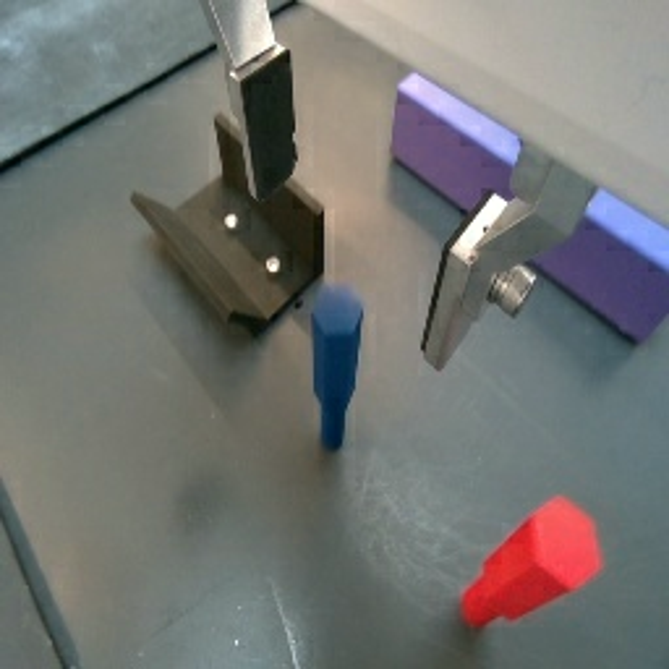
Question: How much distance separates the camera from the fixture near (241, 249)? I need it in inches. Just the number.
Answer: 13

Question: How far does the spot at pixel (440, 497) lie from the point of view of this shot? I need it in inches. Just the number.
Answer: 10

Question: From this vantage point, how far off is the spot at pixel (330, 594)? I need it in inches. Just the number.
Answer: 9

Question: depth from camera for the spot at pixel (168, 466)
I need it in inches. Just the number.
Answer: 10

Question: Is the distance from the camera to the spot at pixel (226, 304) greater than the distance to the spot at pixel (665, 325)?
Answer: Nope.

